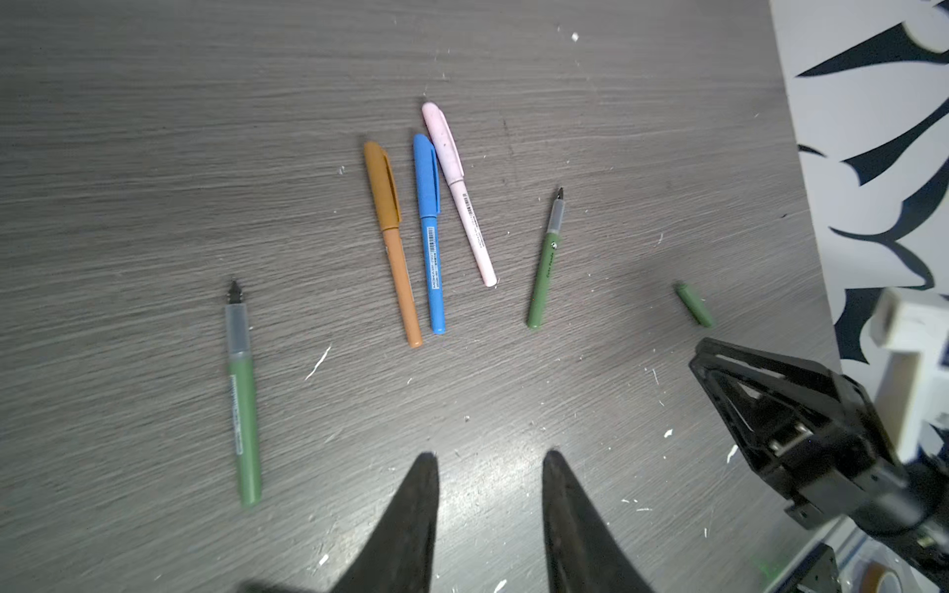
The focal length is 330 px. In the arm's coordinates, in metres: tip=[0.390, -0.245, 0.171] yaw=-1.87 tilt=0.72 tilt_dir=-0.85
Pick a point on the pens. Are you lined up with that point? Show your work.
Pens: at (431, 240)
Going straight down, the gripper lands at: (394, 388)
Error right in the image ≈ 0.023 m
Error up in the image ≈ 0.099 m
Image right, in the arm's axes = (cos(yaw), sin(yaw)) = (cos(-1.87), sin(-1.87)) = (-0.295, -0.956)
Image up, in the arm's axes = (-sin(yaw), cos(yaw)) = (0.956, -0.295)
Move = error right · image right + error up · image up = 0.023 · (-0.295, -0.956) + 0.099 · (0.956, -0.295) = (0.088, -0.051) m
Target = tip + move = (0.390, -0.245) + (0.088, -0.051) = (0.478, -0.296) m
Length of the move = √(0.088² + (-0.051)²) = 0.102 m
Lined up (within 0.02 m)? 0.102 ≥ 0.02, so no
